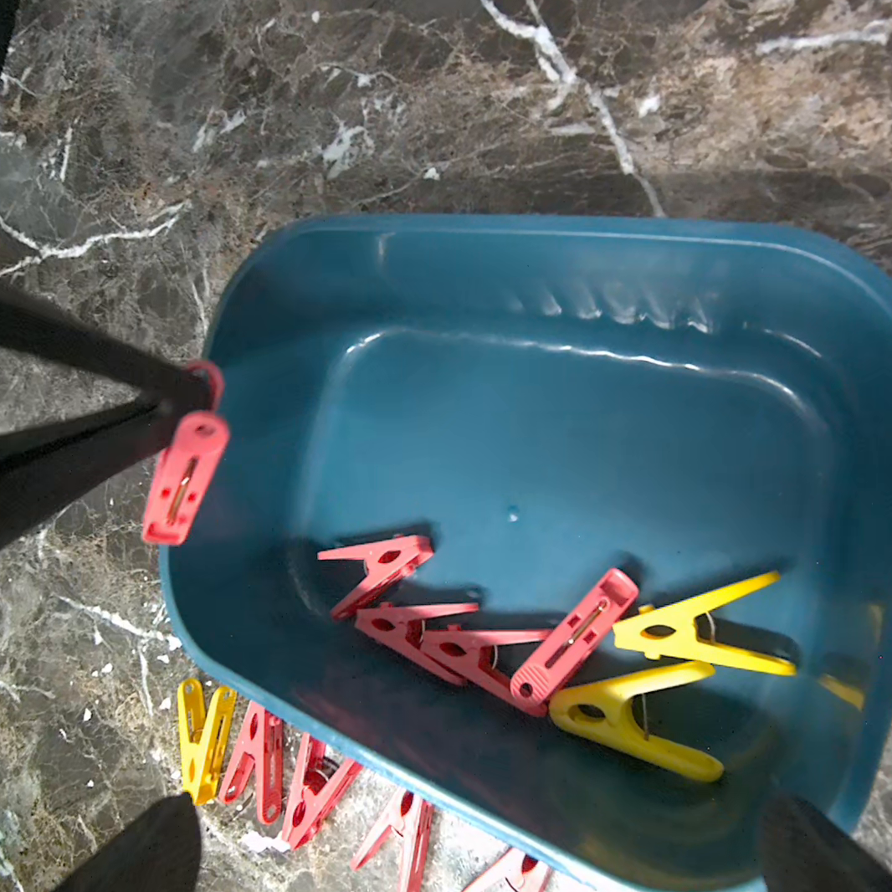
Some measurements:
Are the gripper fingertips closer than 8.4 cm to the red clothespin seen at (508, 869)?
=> Nope.
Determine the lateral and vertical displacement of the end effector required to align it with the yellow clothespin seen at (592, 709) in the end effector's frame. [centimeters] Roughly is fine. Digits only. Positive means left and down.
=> (-4, 7)
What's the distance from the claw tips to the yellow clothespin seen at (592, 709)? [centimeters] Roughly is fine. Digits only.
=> 12
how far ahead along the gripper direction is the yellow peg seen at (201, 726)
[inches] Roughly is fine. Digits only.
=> 6
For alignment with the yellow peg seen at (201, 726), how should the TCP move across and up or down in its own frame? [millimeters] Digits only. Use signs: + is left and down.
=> (144, 143)
